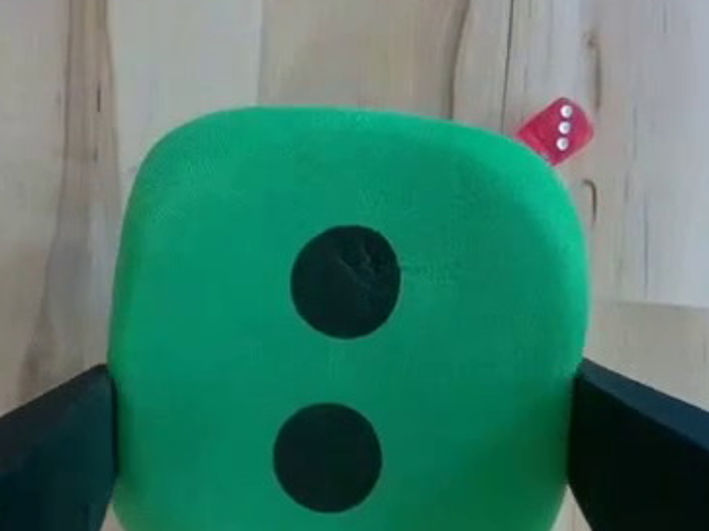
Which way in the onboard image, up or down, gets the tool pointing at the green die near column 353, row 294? In my own camera frame, to point at the green die I have to go up.
